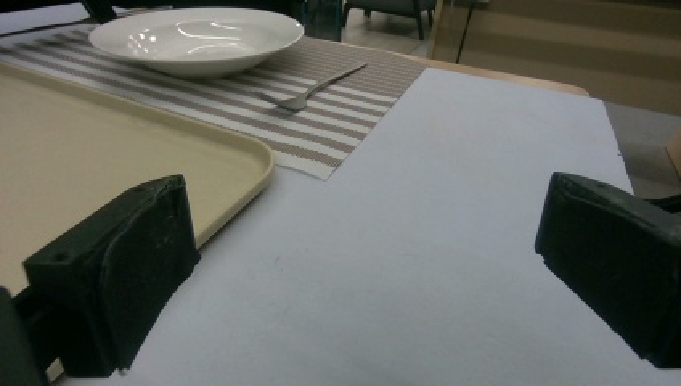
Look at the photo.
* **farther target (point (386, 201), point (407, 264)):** point (386, 201)
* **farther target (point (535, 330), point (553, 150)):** point (553, 150)
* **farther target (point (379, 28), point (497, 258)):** point (379, 28)
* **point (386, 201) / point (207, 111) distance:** 7.1 in
